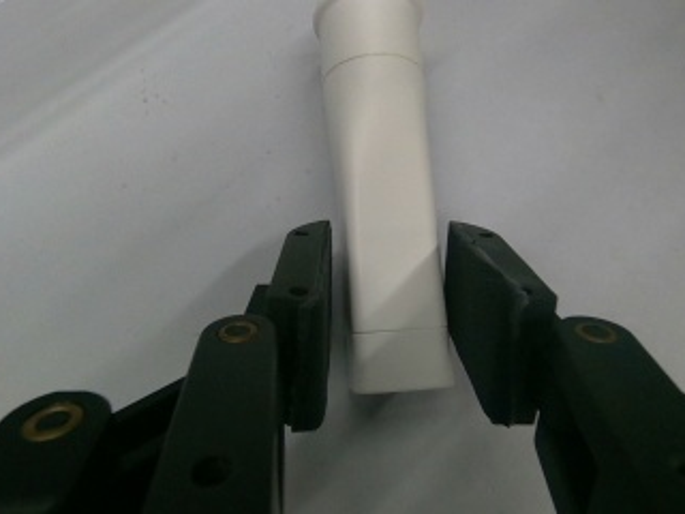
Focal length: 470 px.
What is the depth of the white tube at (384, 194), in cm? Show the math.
Physical size ≈ 1.8 cm
Endpoints: (341, 198), (432, 190)
Size in pixels = √((432 - 341)² + (198 - 190)²) = 91 px
Depth = focal length × physical size / size in pixels = 470 × 1.8 / 91 = 9.3 cm
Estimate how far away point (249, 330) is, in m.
0.068
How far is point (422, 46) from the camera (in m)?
0.129
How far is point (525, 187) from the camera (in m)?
0.122
